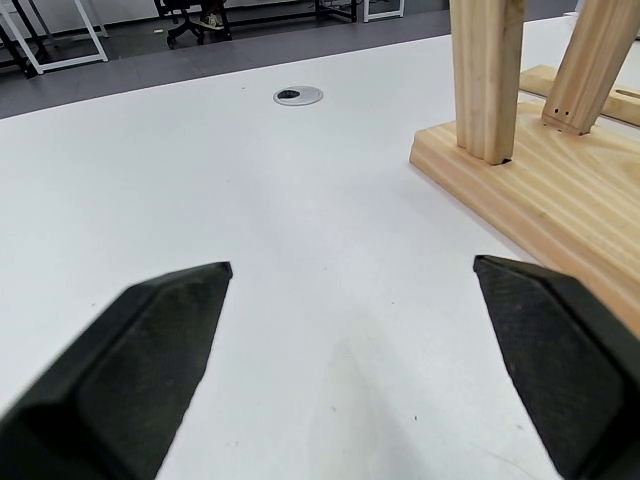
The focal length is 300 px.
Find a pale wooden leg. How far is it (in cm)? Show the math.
Pixel: (607, 25)
Endpoints: (566, 51), (618, 72)
Size in pixels = sqrt((618 - 566)**2 + (72 - 51)**2) = 56 px
Real size ~ 4.1 cm
Depth = focal length * real size / size in pixels = 300 * 4.1 / 56 = 22.0 cm
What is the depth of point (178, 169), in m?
0.276
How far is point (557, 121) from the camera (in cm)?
26.0
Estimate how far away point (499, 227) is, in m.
0.213
